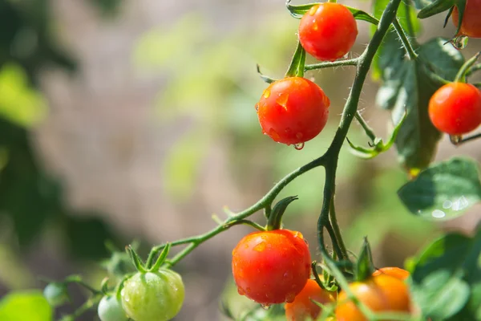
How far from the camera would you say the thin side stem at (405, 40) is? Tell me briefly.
Somewhere near 12 in.
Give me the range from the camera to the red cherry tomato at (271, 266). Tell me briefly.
Maybe 11 in.
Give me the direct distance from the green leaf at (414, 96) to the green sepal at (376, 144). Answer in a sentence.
It's about 2 in.
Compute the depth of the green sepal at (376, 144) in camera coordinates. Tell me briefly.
11 in from the camera.
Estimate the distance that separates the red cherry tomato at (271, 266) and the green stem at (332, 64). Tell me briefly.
3 in or so.
